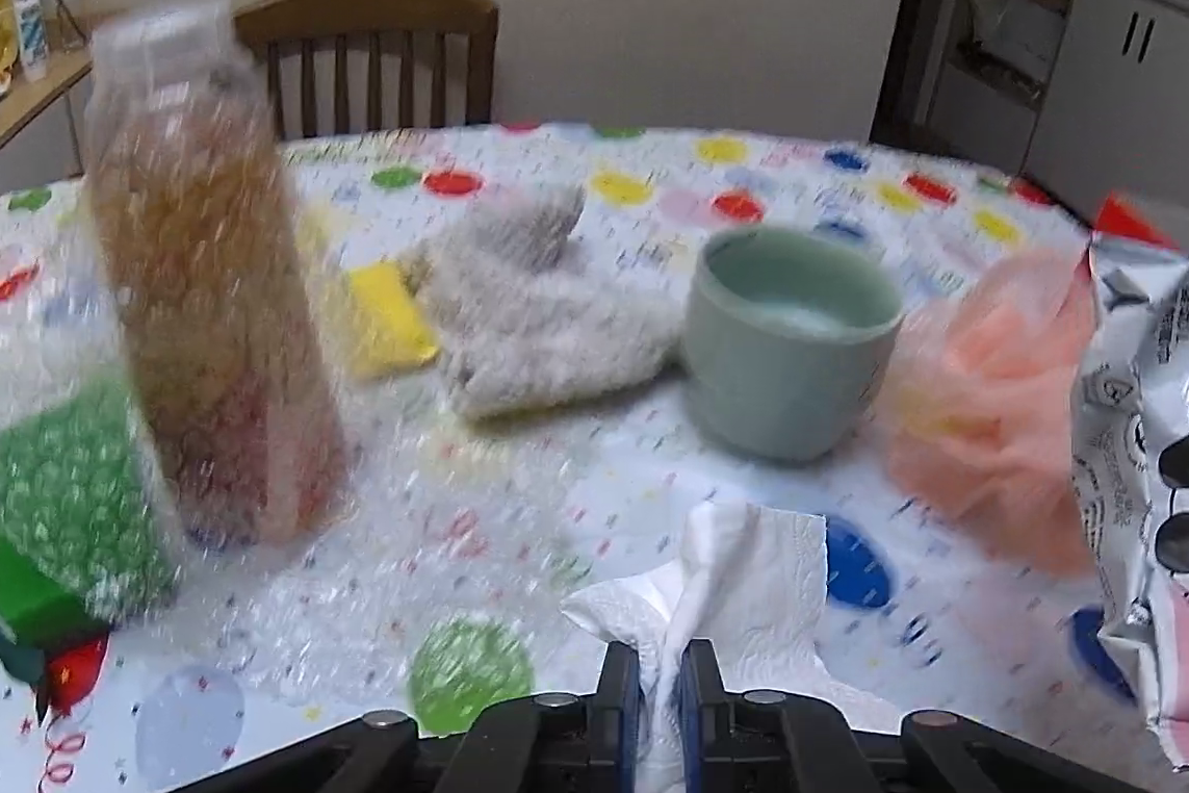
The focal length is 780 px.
the mug span across - 3 in
camera range to the mug - 11 in
the bubble-wrapped bottle at (186, 182) to the mug at (765, 352) straight line - 8 in
